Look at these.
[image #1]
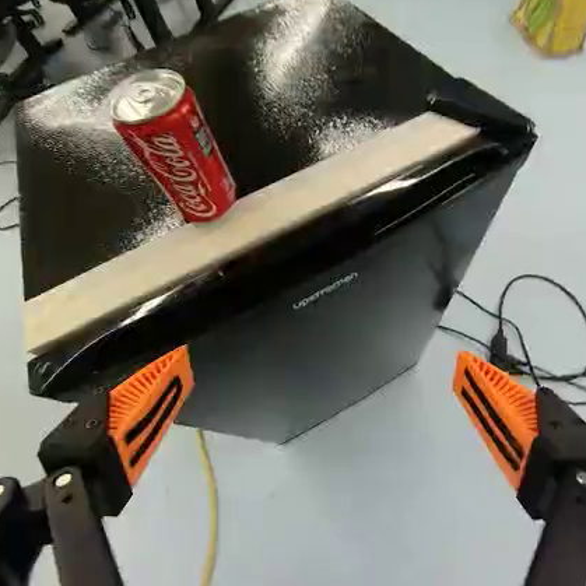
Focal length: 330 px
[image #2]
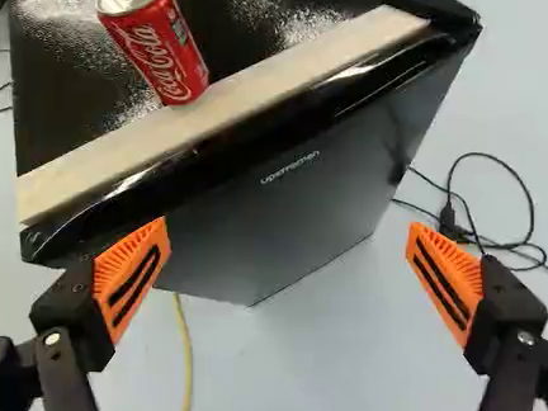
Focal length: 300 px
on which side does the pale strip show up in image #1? left
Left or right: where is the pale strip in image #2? left
